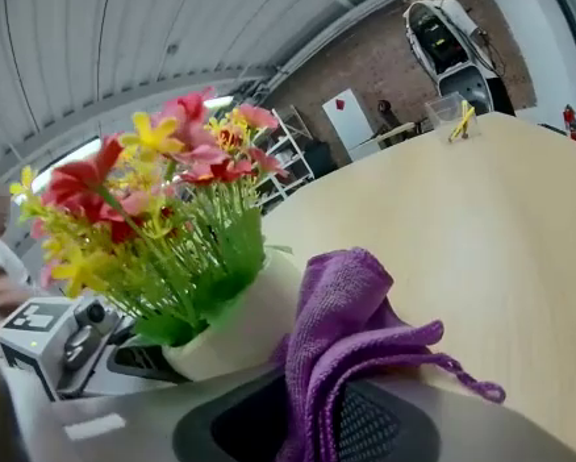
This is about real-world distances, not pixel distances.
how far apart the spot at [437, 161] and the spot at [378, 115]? ~3.72 meters.
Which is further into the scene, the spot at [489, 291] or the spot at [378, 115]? The spot at [378, 115].
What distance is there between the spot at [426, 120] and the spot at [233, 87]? ~3.66 meters.
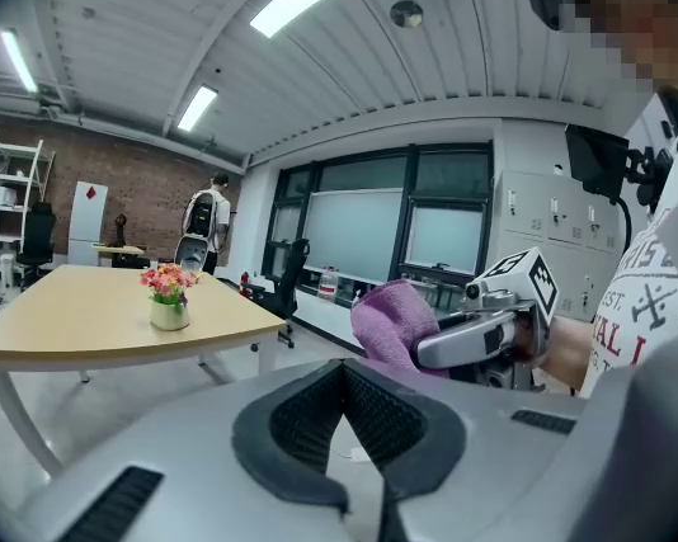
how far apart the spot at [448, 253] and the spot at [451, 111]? ~1.60 meters.
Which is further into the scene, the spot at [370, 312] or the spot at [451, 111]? The spot at [451, 111].
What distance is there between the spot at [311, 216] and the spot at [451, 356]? ~3.32 meters.
